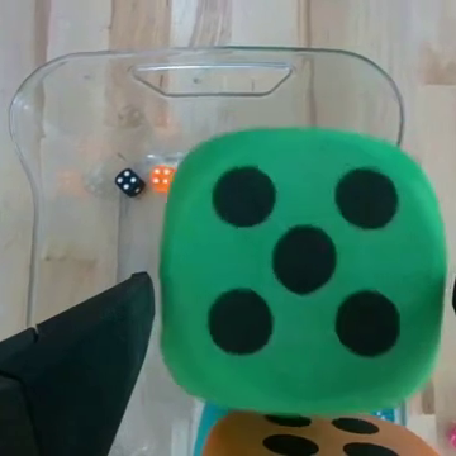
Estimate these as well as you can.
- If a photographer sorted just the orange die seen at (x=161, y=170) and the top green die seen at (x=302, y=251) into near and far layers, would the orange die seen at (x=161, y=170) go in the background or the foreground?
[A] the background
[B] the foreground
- A
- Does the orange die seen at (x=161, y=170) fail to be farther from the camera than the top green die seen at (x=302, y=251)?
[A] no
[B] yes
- A
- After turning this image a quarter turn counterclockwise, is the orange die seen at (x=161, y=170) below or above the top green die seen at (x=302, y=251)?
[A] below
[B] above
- A
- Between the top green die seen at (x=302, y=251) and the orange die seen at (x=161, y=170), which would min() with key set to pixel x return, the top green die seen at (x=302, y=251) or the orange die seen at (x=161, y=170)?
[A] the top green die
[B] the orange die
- B
